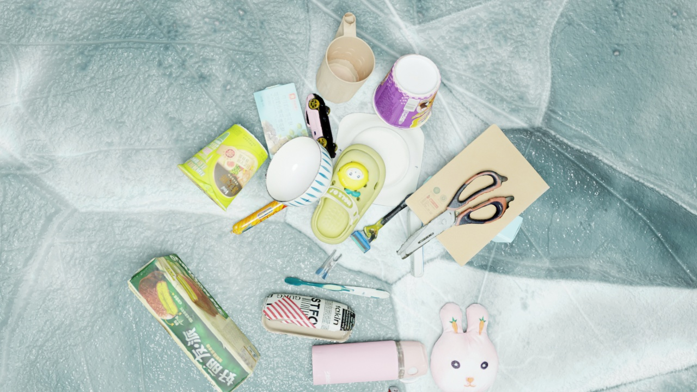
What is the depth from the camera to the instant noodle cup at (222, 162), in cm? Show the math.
Opposite edges: (251, 134), (200, 189)
True size across the view ~ 12.8 cm
Apparent size = sqrt((251 - 200)**2 + (189 - 134)**2) = 75 px
Focal length ~ 500 px
Distance from the camera = focal length * true size / apparent size = 500 * 12.8 / 75 = 85.3 cm
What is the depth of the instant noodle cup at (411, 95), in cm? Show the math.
Opposite edges: (419, 54), (395, 127)
True size across the view ~ 13.4 cm
Apparent size = sqrt((419 - 395)**2 + (127 - 54)**2) = 77 px
Distance from the camera = focal length * true size / apparent size = 500 * 13.4 / 77 = 87.0 cm
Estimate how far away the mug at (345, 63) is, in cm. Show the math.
Opposite edges: (355, 17), (317, 90)
True size across the view ~ 14.4 cm
Apparent size = sqrt((355 - 317)**2 + (90 - 17)**2) = 82 px
Distance from the camera = focal length * true size / apparent size = 500 * 14.4 / 82 = 87.8 cm
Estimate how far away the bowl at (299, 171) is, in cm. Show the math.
Opposite edges: (299, 136), (299, 206)
True size across the view ~ 11.3 cm
Apparent size = 206 - 136 = 70 px
Distance from the camera = focal length * true size / apparent size = 500 * 11.3 / 70 = 80.7 cm
